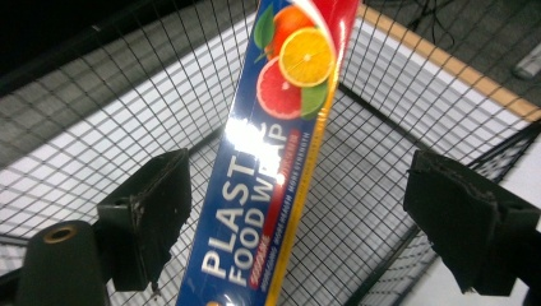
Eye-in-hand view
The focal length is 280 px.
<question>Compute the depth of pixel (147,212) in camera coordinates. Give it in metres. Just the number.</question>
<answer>0.067</answer>
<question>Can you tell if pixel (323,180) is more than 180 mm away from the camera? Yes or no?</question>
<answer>yes</answer>
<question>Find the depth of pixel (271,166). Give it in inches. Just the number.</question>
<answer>5.7</answer>
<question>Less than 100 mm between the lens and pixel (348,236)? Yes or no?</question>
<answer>no</answer>
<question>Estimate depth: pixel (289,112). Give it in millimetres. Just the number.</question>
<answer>146</answer>
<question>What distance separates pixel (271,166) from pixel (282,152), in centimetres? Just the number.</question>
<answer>0.9</answer>
